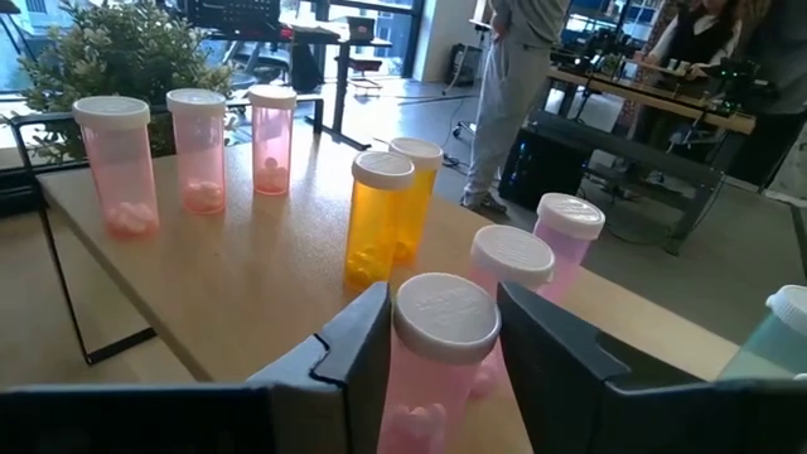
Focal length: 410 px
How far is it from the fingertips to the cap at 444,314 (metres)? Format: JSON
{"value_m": 0.012}

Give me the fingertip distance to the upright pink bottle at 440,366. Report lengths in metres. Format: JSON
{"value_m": 0.020}

